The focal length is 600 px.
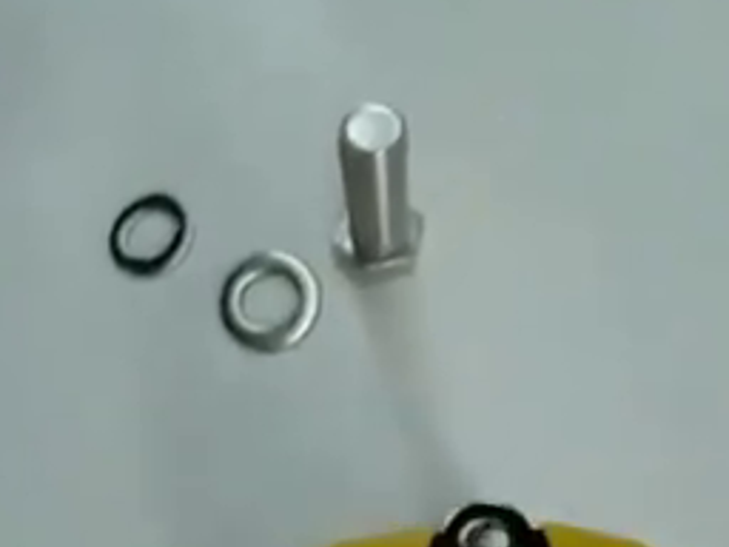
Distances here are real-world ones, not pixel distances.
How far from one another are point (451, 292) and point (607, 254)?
62 millimetres

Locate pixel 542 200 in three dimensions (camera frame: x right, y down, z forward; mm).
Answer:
(68, -28, 225)

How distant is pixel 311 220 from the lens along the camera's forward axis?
227 millimetres

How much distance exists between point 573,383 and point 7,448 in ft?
0.691

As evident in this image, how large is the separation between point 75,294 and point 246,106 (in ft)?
0.351

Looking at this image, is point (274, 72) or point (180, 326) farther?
point (274, 72)

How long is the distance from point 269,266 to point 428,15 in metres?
0.149

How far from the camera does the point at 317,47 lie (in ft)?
0.877

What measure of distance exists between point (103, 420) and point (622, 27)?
29.3 centimetres

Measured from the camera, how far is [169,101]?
259mm

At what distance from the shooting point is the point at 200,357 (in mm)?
206

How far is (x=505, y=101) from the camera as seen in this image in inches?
9.75

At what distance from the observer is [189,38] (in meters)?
0.277

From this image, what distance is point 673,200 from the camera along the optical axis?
0.222 m

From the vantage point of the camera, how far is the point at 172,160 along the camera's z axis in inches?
9.59

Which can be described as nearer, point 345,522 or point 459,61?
point 345,522

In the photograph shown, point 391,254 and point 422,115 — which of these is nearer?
point 391,254

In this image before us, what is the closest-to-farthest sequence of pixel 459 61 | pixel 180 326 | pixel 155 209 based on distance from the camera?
1. pixel 180 326
2. pixel 155 209
3. pixel 459 61

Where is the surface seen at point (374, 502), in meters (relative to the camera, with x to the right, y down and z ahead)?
(0.001, 0.072, 0.181)

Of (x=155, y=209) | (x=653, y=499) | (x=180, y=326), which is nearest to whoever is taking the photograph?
(x=653, y=499)

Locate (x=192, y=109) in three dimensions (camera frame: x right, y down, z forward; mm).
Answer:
(-78, -72, 255)

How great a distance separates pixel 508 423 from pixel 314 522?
7.1cm

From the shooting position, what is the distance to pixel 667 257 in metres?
0.211
